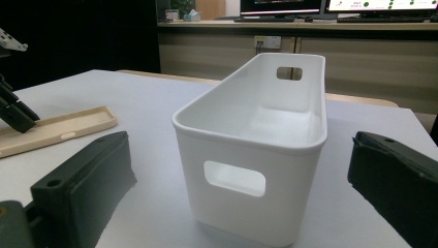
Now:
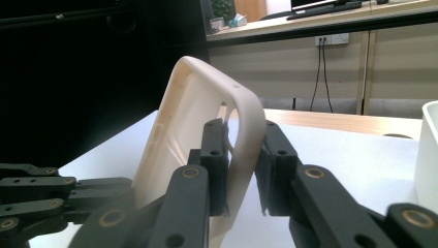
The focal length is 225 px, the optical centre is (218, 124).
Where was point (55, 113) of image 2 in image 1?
out of view
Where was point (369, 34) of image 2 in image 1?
[295, 44]
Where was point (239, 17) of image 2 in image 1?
[193, 12]
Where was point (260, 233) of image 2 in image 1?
[152, 130]
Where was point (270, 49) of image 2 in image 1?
[216, 44]
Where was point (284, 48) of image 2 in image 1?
[228, 45]
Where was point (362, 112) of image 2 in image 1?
hidden
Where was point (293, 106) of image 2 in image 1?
hidden
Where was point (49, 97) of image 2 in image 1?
out of view
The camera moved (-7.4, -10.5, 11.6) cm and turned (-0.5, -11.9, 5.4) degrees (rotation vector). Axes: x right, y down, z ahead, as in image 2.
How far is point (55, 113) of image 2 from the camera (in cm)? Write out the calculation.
In image 1: out of view, so can't triangulate
Estimated depth ≈ 114.9 cm
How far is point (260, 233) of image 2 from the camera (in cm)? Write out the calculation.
In image 1: (152, 130)
Lens distortion: small
With the camera's turn undone = (152, 130) rotated by (0.5, 11.9, -5.4) degrees = (201, 132)
Disparity in y = 132 - 233 = -101 px
Pixels from centre = 132 - 124 = 8 px
Depth = (focal length · move down - pixels from centre · move ahead) / disparity = (225 · (-10.5) - 8 · 11.6) / (-101) = (-2362.5 - 92.8) / (-101) = -2455.3 / (-101) = 24.3 cm
